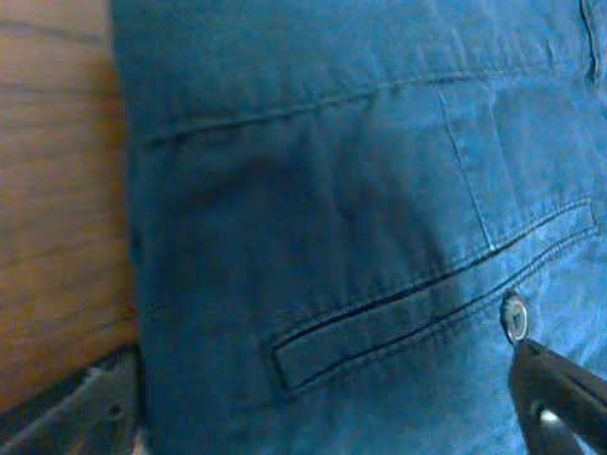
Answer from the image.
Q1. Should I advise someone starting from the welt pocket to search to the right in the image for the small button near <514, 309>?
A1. yes

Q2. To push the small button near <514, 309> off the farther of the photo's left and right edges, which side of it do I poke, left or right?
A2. right

